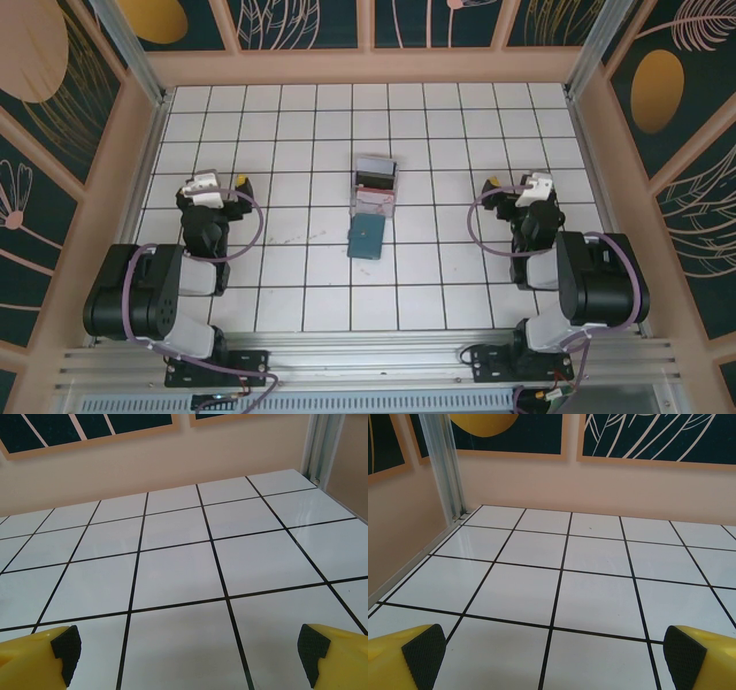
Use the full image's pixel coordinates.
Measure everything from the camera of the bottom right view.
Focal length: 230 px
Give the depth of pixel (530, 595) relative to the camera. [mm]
Its depth is about 283 mm.
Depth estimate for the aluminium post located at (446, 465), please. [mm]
Its depth is about 457 mm.
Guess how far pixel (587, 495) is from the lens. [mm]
Around 474 mm.
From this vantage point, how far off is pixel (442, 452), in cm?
It's about 44.3 cm away.
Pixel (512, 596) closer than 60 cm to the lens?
Yes.
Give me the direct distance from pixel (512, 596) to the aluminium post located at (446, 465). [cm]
Somewhere around 33.3 cm.
